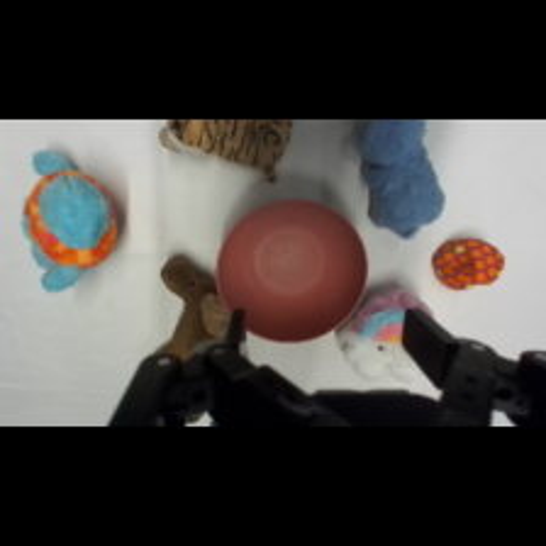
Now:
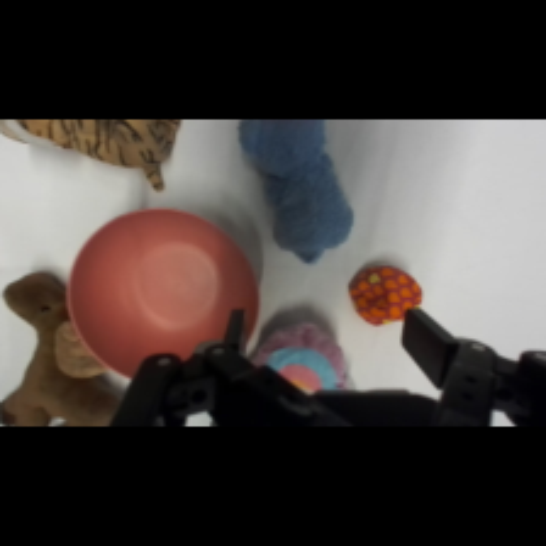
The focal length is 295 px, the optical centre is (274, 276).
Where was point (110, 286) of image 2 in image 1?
[237, 264]
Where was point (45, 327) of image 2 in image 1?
[192, 299]
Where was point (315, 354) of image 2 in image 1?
hidden
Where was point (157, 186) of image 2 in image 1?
[271, 179]
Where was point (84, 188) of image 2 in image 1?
[212, 185]
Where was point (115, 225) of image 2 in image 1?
[251, 214]
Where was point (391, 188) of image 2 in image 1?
[474, 168]
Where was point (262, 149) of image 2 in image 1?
[377, 145]
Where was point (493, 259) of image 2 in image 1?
out of view
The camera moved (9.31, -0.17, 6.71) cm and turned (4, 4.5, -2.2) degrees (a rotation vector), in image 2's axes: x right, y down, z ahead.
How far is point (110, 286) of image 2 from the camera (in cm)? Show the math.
Same point in image 1: (237, 264)
Lens distortion: small
With the camera's turn undone = (237, 264) rotated by (-4, -4.5, 2.2) degrees = (213, 283)
Parallax in x = 213 - 110 = 103 px
Pixels from centre = 213 - 274 = -61 px
Depth = (focal length · move right - pixels from centre · move ahead) / parallax = (295 · 9.31 - (-61) · 6.71) / 103 = (2746.45 - (-409.31)) / 103 = 3155.76 / 103 = 30.6 cm
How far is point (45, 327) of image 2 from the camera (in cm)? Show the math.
Same point in image 1: (192, 299)
Lens distortion: small
With the camera's turn undone = (192, 299) rotated by (-4, -4.5, 2.2) degrees = (164, 317)
Parallax in x = 164 - 45 = 119 px
Pixels from centre = 164 - 274 = -110 px
Depth = (focal length · move right - pixels from centre · move ahead) / parallax = (295 · 9.31 - (-110) · 6.71) / 119 = (2746.45 - (-738.1)) / 119 = 3484.55 / 119 = 29.3 cm
